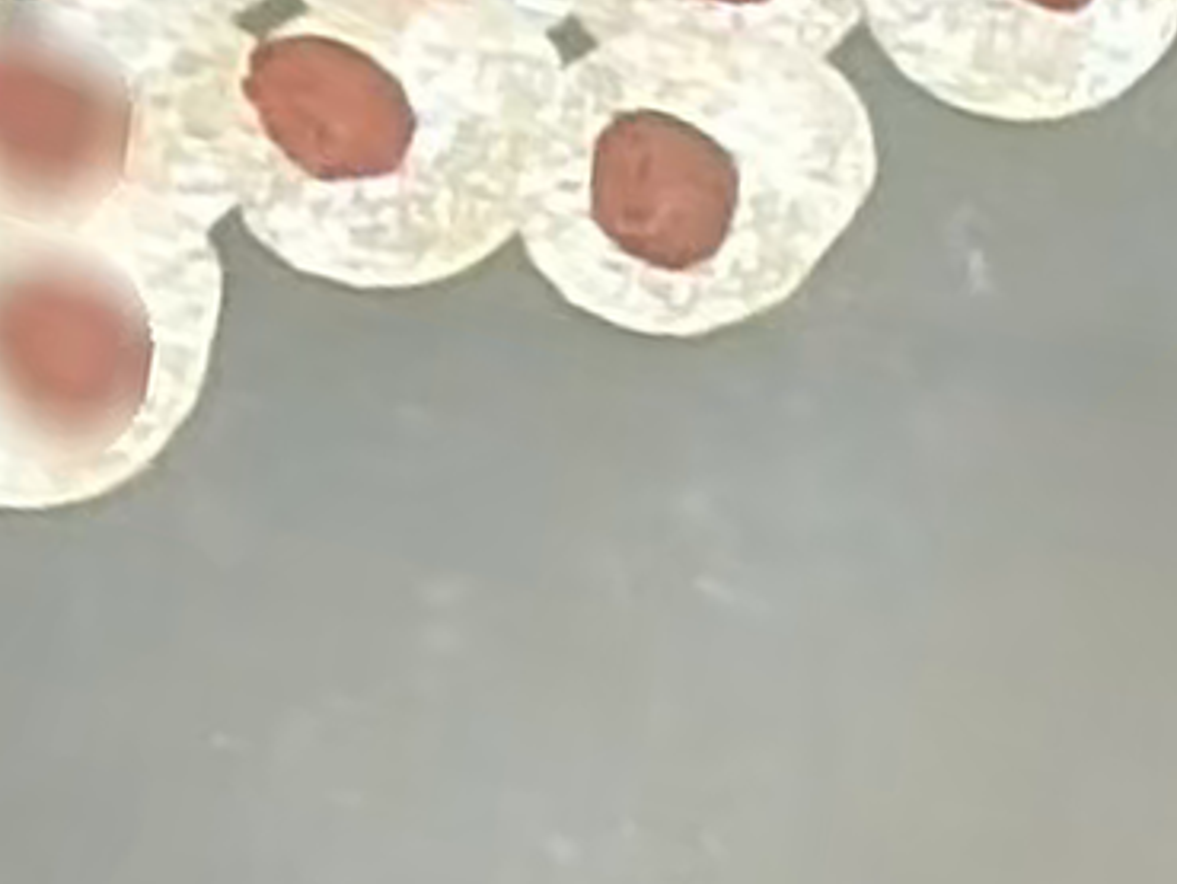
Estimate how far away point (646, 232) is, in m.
0.60
